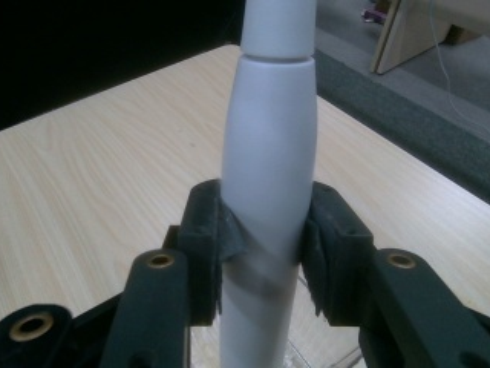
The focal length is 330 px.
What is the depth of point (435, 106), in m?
1.427
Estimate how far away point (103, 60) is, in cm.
59.9
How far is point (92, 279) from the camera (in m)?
0.316
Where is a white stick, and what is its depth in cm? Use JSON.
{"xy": [271, 131], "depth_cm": 7.6}
